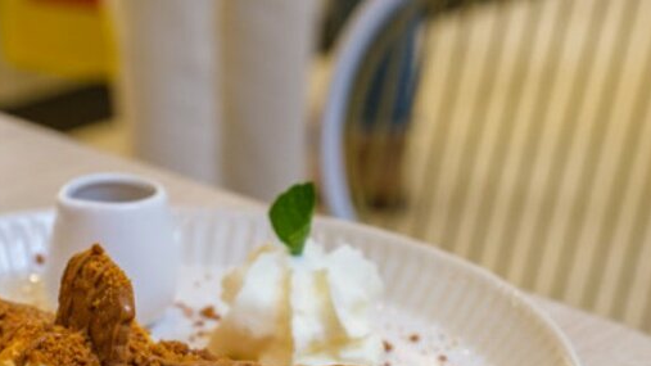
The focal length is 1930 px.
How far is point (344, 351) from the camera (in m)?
0.648
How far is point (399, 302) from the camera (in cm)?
70.6
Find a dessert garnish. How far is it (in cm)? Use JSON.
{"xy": [301, 297], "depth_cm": 64.6}
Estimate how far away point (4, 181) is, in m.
0.857
